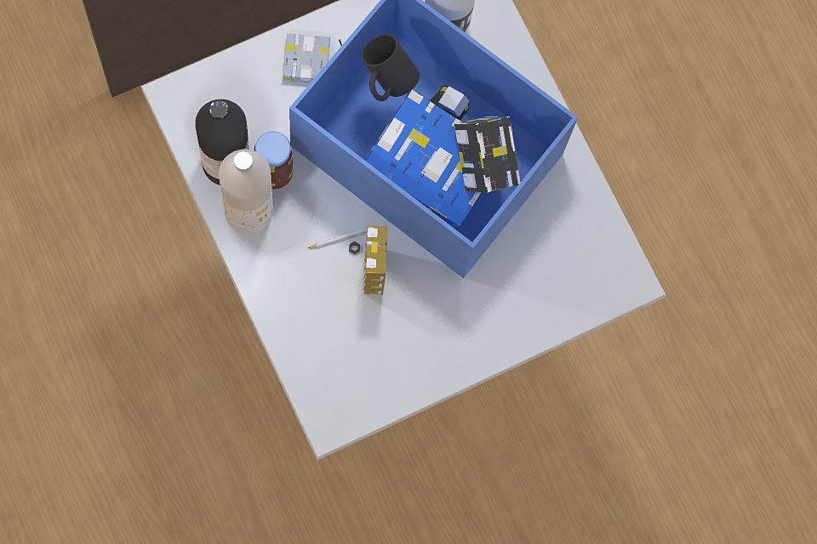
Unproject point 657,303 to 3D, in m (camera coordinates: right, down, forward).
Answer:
(0.568, 0.073, 4.556)

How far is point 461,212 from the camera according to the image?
349.5cm

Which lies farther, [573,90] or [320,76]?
[573,90]

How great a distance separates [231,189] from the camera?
11.048 ft

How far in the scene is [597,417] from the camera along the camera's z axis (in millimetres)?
4487

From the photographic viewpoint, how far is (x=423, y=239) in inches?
140.25

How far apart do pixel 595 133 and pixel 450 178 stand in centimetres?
122.0

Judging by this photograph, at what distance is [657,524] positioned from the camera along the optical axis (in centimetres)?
443.6

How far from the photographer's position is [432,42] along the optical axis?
3.610 m

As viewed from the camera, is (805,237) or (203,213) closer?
(203,213)

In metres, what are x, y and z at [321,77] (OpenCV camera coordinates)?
(-0.151, -0.337, 3.457)

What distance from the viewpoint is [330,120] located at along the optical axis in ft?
12.004

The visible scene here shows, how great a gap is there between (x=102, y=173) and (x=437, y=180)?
1.315m

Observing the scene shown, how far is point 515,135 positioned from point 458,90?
13.5 cm

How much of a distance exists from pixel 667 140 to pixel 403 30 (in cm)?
117.2

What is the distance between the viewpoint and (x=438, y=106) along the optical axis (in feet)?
11.696
